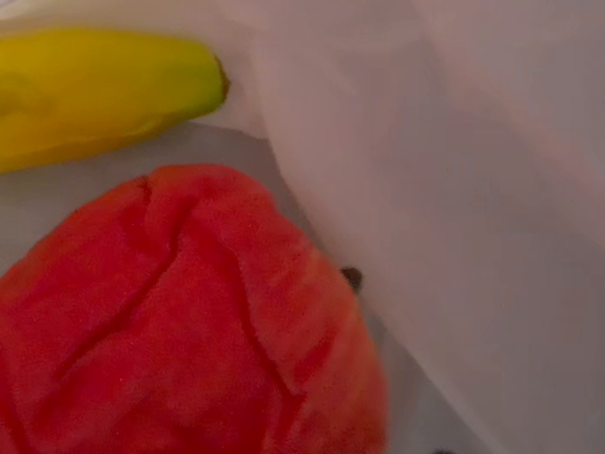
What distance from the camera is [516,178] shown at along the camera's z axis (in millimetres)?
159

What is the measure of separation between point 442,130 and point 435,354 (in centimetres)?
5.0

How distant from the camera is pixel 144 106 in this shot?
0.133 metres

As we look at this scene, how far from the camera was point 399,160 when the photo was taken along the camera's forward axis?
155 mm

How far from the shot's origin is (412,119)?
0.157 metres

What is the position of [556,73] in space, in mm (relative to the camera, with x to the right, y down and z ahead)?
(59, -36, 162)

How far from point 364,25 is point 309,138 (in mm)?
31

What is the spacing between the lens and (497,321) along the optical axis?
0.157 metres

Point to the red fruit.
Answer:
(165,417)

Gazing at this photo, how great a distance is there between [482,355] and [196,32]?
0.329 feet

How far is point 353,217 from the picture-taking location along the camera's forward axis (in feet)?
0.502

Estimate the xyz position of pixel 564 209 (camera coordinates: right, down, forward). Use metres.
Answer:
(0.058, -0.005, 0.161)

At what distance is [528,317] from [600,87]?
0.179 ft

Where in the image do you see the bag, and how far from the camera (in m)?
(571, 11), 0.164 m

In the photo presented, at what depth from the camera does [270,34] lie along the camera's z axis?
15.2 centimetres

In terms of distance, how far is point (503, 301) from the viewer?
0.516 ft
